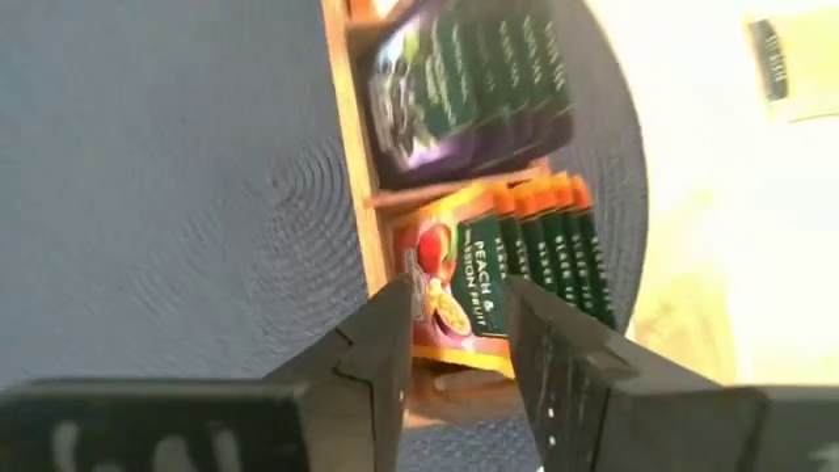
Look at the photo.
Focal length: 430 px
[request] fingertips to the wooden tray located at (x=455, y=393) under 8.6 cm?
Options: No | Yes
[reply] Yes
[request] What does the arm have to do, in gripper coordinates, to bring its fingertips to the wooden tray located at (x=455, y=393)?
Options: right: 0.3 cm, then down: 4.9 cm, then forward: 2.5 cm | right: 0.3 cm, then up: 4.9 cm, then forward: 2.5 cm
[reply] right: 0.3 cm, then down: 4.9 cm, then forward: 2.5 cm
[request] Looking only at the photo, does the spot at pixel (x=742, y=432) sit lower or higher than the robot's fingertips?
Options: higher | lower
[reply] lower
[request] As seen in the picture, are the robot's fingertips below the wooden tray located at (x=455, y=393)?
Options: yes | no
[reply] no
